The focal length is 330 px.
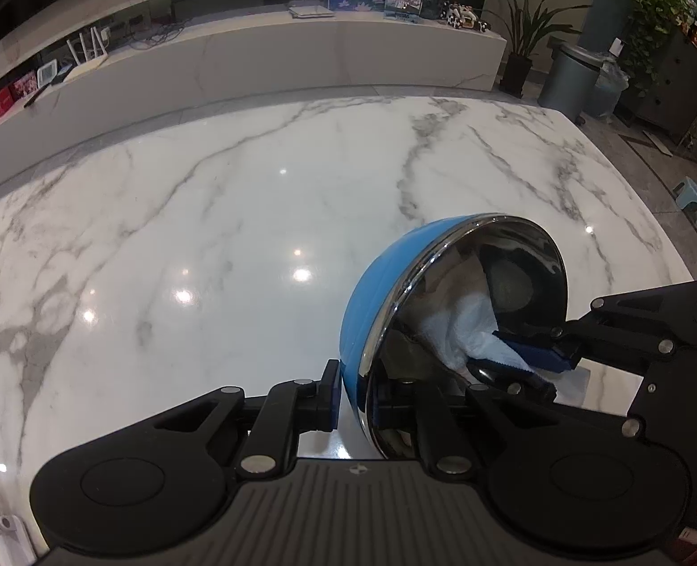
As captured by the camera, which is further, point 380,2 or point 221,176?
point 380,2

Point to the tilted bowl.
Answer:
(377,295)

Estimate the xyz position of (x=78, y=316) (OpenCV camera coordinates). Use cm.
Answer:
(-22.2, 2.6, 20.7)

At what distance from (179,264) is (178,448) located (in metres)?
0.209

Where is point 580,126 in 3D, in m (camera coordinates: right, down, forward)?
(1.221, -0.842, 1.311)

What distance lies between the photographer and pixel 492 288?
17.3 centimetres

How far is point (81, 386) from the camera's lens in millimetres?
179

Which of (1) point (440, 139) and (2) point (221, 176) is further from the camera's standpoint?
(1) point (440, 139)

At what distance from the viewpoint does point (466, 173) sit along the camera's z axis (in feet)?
1.051

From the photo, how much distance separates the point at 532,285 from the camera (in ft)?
0.537

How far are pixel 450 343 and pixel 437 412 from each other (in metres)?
0.097

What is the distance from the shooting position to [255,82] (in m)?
1.107

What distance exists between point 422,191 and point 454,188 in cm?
3.6

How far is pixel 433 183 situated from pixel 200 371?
10.20 inches

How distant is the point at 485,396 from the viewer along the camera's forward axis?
8.5cm

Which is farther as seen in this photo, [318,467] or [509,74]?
[509,74]

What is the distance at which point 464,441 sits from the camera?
6.5 cm

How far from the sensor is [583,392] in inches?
7.91
